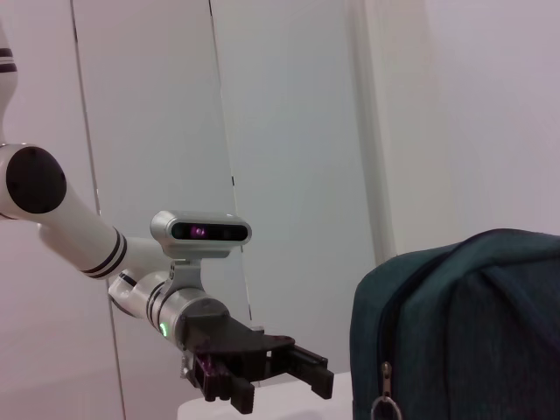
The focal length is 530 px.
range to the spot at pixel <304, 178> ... 59.2 inches
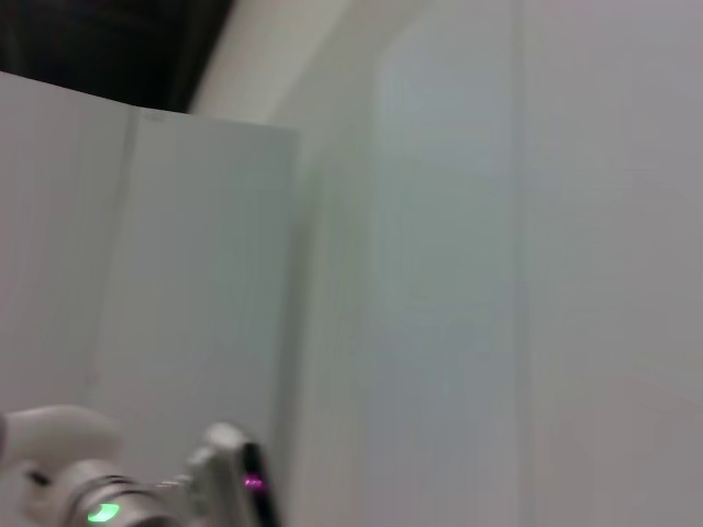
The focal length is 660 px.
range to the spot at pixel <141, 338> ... 54.0 inches
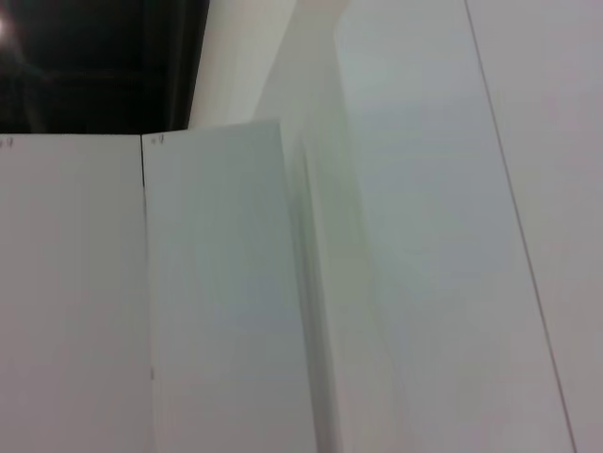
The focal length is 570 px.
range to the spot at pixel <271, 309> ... 54.7 inches
